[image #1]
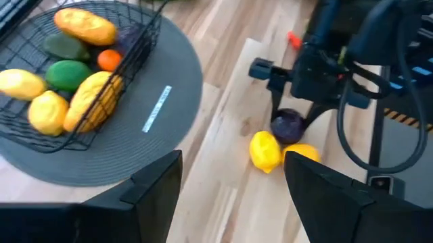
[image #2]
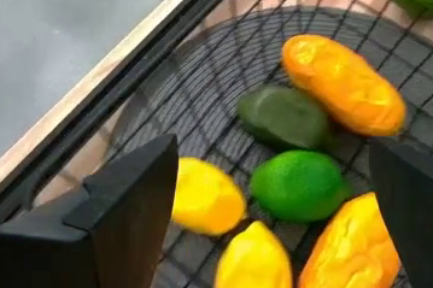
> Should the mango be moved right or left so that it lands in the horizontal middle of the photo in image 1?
right
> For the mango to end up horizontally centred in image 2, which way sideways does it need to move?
left
